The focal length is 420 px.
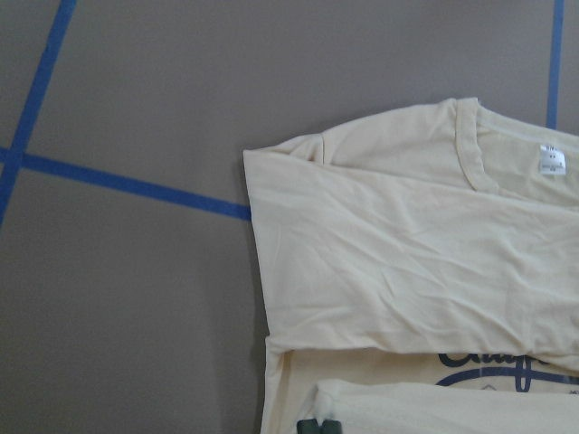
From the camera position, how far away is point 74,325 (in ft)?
0.886

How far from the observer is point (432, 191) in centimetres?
32.6

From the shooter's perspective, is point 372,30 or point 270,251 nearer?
point 270,251

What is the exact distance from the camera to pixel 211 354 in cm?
28.2

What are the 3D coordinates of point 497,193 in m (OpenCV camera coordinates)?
(0.167, -0.021, 0.339)

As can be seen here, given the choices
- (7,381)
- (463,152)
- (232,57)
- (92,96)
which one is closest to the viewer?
(7,381)

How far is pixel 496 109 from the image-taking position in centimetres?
35.7

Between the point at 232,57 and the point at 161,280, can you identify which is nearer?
the point at 161,280

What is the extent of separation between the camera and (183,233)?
0.292 meters

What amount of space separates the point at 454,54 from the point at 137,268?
30.8 cm

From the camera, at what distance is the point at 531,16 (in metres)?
0.381

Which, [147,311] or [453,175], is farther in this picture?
[453,175]

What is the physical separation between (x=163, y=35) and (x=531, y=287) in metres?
0.339

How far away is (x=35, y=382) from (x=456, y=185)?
12.83 inches

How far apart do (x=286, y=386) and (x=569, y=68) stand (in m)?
0.370

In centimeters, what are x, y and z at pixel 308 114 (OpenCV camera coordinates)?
(1.4, -8.1, 32.5)

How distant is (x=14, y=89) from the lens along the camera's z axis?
0.943 feet

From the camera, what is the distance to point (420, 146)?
13.25 inches

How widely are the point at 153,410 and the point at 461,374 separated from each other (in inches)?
8.62

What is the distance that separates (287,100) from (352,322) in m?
0.172

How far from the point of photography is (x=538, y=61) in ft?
1.227

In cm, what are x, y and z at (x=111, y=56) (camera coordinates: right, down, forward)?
(-12.9, -11.8, 30.4)

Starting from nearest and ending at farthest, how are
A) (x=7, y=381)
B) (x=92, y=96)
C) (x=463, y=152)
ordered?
(x=7, y=381) < (x=92, y=96) < (x=463, y=152)
